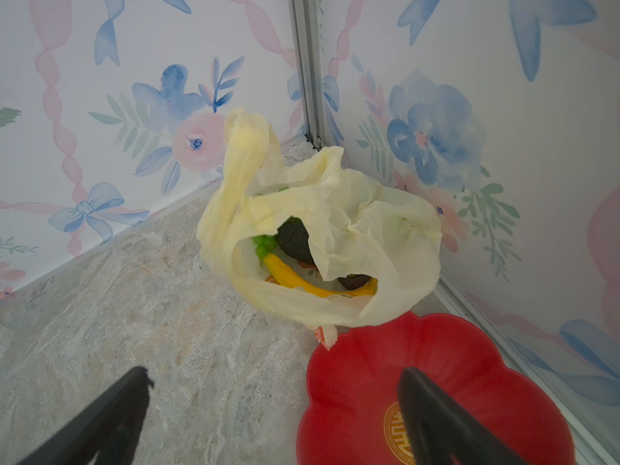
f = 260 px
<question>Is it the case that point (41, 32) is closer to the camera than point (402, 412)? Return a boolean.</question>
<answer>False</answer>
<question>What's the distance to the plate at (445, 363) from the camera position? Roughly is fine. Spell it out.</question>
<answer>Three hundred forty-one millimetres</answer>
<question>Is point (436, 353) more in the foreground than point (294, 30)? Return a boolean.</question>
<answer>True</answer>
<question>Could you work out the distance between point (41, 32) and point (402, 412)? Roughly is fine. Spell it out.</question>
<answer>Five hundred forty-one millimetres</answer>
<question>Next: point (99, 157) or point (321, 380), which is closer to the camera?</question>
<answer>Point (321, 380)</answer>
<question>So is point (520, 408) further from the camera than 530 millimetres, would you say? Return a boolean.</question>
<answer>False</answer>
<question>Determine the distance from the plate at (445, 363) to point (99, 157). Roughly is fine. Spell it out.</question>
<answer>Six hundred twenty-two millimetres</answer>
